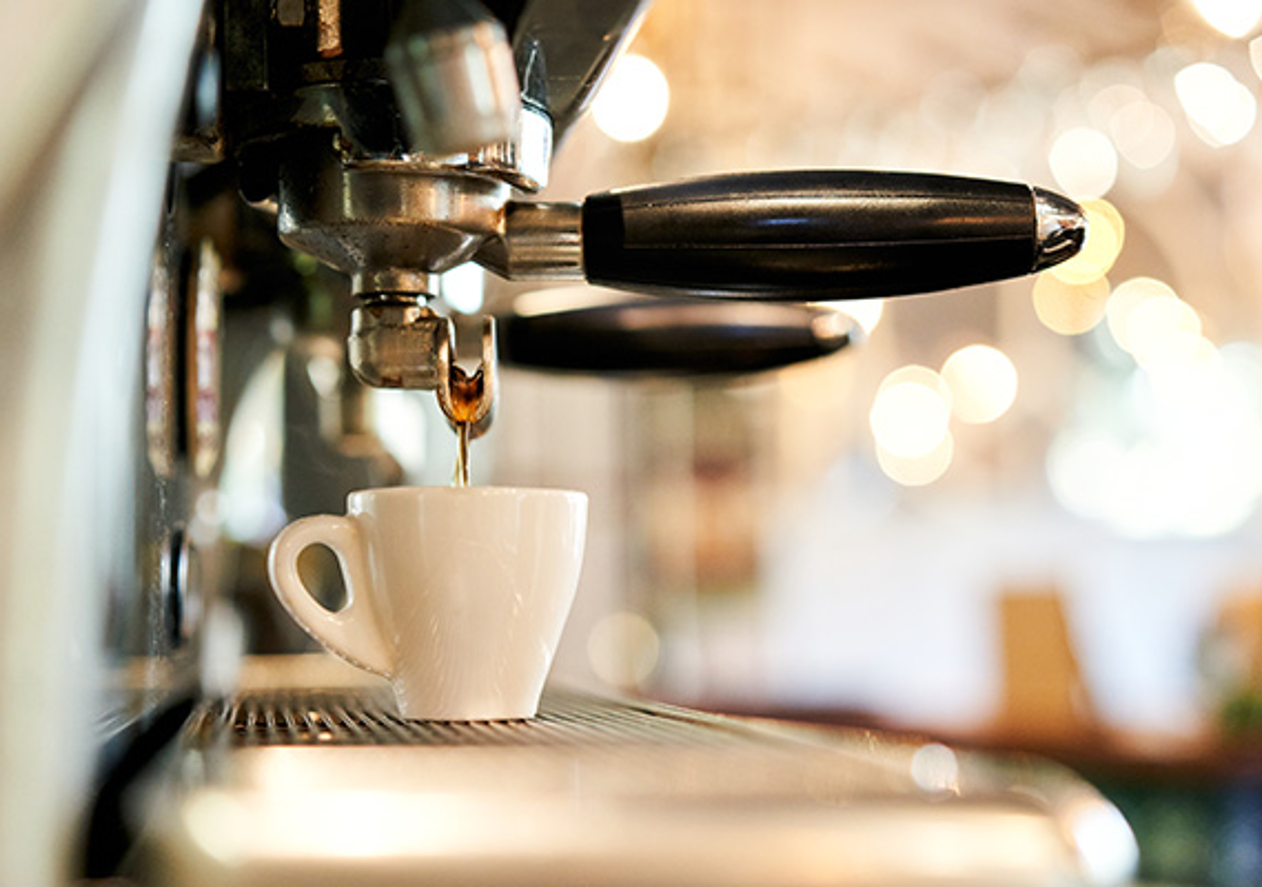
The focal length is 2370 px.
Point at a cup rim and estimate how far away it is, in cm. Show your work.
Position in the image: (462, 493)
Endpoints: (347, 495), (584, 493)
Size in pixels = √((584 - 347)² + (495 - 493)²) = 237 px
Physical size ≈ 6.2 cm
Distance = focal length × physical size / size in pixels = 2370 × 6.2 / 237 = 62.0 cm
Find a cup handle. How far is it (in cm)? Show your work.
Position in the image: (316, 617)
Endpoints: (296, 522), (384, 677)
Size in pixels = √((384 - 296)² + (677 - 522)²) = 178 px
Physical size ≈ 4.8 cm
Distance = focal length × physical size / size in pixels = 2370 × 4.8 / 178 = 63.9 cm
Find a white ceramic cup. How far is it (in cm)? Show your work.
Position in the image: (444, 593)
Endpoints: (271, 579), (571, 602)
Size in pixels = √((571 - 271)² + (602 - 579)²) = 301 px
Physical size ≈ 7.9 cm
Distance = focal length × physical size / size in pixels = 2370 × 7.9 / 301 = 62.2 cm
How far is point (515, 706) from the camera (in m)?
0.63
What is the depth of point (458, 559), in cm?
61.8
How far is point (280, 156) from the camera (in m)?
0.64
